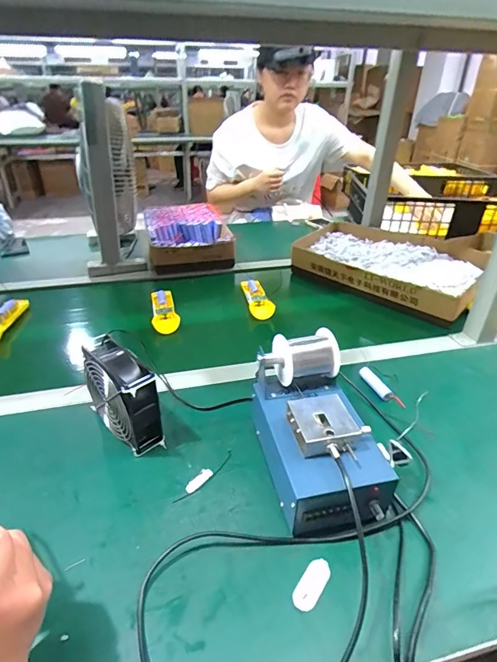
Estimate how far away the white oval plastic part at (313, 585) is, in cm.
38.4
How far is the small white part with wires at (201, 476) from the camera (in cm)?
48.7
